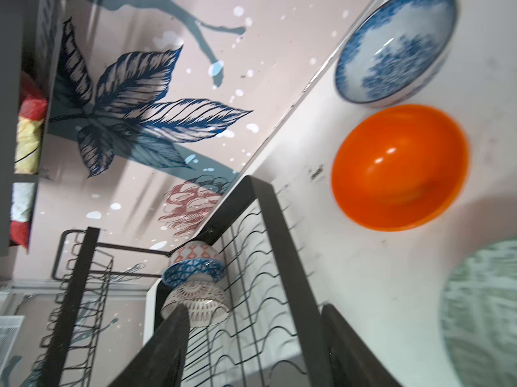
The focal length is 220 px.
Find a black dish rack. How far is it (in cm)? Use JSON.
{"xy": [276, 344], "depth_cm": 28.8}
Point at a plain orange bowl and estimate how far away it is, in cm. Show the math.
Position in the image: (401, 162)
Edges: (366, 119), (434, 217)
Apparent size = √((434 − 366)² + (217 − 119)²) = 119 px
True size ≈ 10.8 cm
Depth = focal length × true size ÷ apparent size = 220 × 10.8 ÷ 119 = 20.0 cm
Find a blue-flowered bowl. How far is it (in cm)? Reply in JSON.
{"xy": [395, 53], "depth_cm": 26.7}
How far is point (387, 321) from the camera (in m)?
0.218
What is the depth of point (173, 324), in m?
0.080
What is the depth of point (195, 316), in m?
0.415
